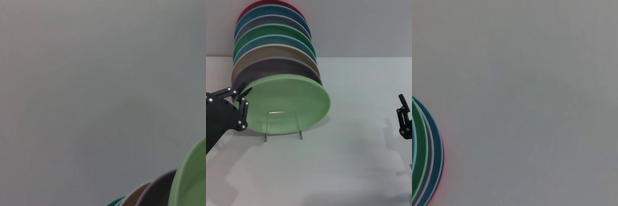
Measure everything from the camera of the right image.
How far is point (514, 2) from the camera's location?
0.499m

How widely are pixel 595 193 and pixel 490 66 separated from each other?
21.3 centimetres

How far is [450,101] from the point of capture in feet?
1.627

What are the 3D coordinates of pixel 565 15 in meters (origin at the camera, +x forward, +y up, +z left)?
(0.497, 0.119, -0.069)

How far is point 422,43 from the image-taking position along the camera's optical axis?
1.638 ft

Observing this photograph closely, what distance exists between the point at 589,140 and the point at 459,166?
0.560 ft

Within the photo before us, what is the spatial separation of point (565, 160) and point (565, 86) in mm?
98

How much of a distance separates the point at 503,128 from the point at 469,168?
0.068 m

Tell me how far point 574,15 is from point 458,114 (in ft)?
0.672

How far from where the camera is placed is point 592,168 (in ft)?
1.494

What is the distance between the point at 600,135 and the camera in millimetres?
463

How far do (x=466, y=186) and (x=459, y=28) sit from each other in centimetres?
20.9

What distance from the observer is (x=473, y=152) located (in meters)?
0.482

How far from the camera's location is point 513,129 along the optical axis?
0.483 meters

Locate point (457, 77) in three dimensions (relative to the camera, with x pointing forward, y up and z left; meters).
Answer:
(0.497, 0.034, 0.077)

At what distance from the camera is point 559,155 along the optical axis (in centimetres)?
46.7

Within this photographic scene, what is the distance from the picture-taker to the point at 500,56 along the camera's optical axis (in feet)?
1.629

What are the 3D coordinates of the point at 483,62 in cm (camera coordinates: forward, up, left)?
(49.7, 5.5, 4.2)
